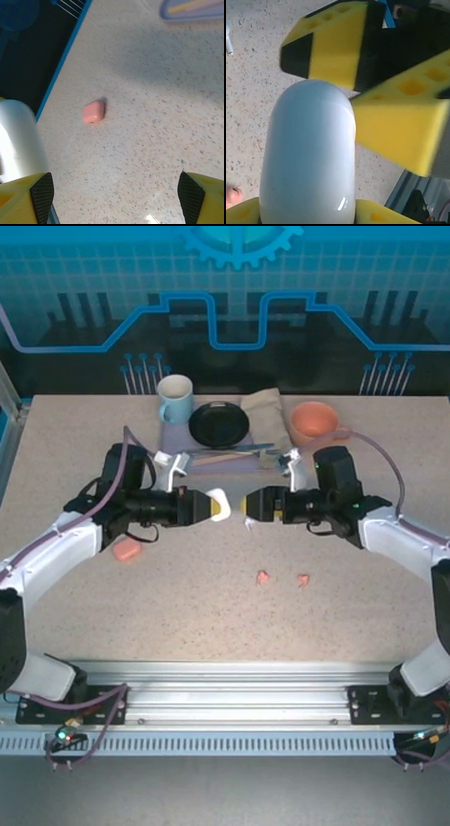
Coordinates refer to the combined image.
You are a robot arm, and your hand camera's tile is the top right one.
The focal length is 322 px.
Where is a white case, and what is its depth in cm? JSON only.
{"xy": [307, 175], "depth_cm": 6.4}
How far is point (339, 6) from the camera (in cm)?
20.1
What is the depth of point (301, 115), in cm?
7.0
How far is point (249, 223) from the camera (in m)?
0.073
